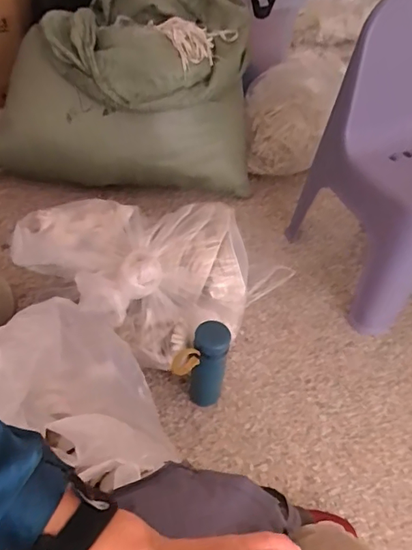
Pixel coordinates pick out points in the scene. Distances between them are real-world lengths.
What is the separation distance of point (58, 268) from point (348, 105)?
667 mm

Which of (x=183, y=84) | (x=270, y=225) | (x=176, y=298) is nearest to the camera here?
(x=176, y=298)

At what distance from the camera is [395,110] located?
41.31 inches

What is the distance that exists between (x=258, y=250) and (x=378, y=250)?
1.154ft

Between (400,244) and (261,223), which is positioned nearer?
(400,244)

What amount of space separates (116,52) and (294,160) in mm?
554

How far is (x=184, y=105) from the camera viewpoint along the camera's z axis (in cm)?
125.0

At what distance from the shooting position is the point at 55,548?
0.933ft

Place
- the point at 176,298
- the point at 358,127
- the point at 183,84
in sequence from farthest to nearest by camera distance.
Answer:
the point at 183,84 > the point at 358,127 > the point at 176,298

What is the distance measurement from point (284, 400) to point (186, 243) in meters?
0.383

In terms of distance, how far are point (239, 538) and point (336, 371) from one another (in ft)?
2.532

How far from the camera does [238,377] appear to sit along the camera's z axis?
1039 millimetres

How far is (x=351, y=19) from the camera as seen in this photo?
165.4cm

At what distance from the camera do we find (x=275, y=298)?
1.183m

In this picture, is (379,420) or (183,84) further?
(183,84)

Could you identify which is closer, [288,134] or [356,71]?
[356,71]

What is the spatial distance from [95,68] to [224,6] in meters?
0.391

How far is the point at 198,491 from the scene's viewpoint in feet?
1.463

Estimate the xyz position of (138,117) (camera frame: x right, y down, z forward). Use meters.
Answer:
(-0.168, -0.385, 1.252)

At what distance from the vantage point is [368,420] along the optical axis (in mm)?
986

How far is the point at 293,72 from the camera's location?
1.425 m

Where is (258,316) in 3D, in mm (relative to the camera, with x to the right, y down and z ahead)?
(123, 101, 1145)

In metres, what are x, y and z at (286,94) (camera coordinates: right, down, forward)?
(0.214, -0.480, 1.378)
